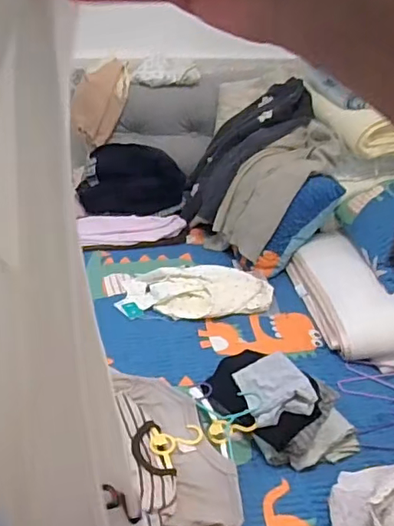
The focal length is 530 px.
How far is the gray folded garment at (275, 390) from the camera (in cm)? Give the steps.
Endpoints: (273, 353), (307, 415)
Real size ~ 15.1 cm
Size in the image = sqrt((307 - 273)**2 + (415 - 353)**2) = 71 px
Distance = focal length * real size / size in the image = 530 * 15.1 / 71 = 112.7 cm
